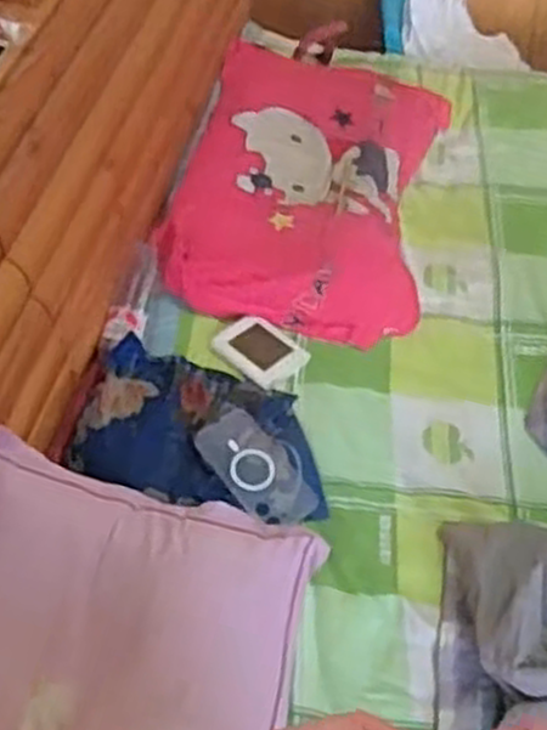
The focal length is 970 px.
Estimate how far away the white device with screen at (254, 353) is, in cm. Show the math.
Edge pixels: (223, 327), (297, 377)
Physical size ≈ 12.5 cm
Size in pixels = √((297 - 223)² + (377 - 327)²) = 89 px
Distance = focal length × physical size / size in pixels = 970 × 12.5 / 89 = 136.2 cm
